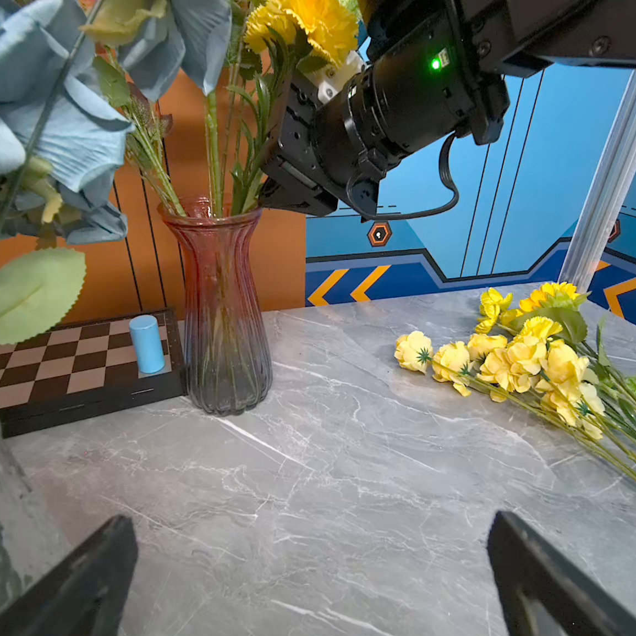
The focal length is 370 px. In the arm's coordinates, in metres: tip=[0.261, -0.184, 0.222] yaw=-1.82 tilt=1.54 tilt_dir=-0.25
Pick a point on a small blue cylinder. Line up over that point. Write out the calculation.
Small blue cylinder: pixel (144, 331)
Going straight down, the gripper lands: below the picture
Gap right in the picture ~ -0.182 m
Gap up in the picture ~ 0.293 m
Picture right, in the arm's axes = (cos(yaw), sin(yaw)) = (cos(-1.82), sin(-1.82)) = (-0.247, -0.969)
Picture up, in the arm's axes = (-sin(yaw), cos(yaw)) = (0.969, -0.247)
Move = gap right * picture right + gap up * picture up = -0.182 * (-0.247, -0.969) + 0.293 * (0.969, -0.247) = (0.329, 0.104) m
New position = tip + move = (0.261, -0.184) + (0.329, 0.104) = (0.590, -0.080) m
Distance to move = sqrt(0.329**2 + 0.104**2) = 0.345 m
Lined up before the move (within 0.02 m)? 0.345 >= 0.02, so no
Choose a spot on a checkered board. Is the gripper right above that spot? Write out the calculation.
Checkered board: pixel (56, 379)
Going straight down, the gripper lands: below the picture
Gap right in the picture ~ -0.282 m
Gap up in the picture ~ 0.277 m
Picture right, in the arm's axes = (cos(yaw), sin(yaw)) = (cos(-1.82), sin(-1.82)) = (-0.247, -0.969)
Picture up, in the arm's axes = (-sin(yaw), cos(yaw)) = (0.969, -0.247)
Move = gap right * picture right + gap up * picture up = -0.282 * (-0.247, -0.969) + 0.277 * (0.969, -0.247) = (0.338, 0.205) m
New position = tip + move = (0.261, -0.184) + (0.338, 0.205) = (0.599, 0.021) m
Distance to move = sqrt(0.338**2 + 0.205**2) = 0.395 m
Lined up (within 0.02 m)? 0.395 >= 0.02, so no
